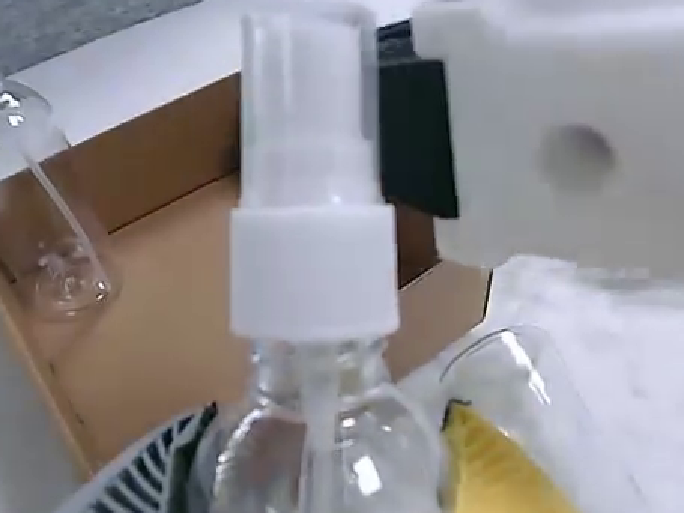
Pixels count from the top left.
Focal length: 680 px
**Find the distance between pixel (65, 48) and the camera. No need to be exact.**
approx. 435 mm

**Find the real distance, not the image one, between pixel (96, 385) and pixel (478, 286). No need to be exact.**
approx. 152 mm

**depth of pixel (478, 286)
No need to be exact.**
approx. 256 mm

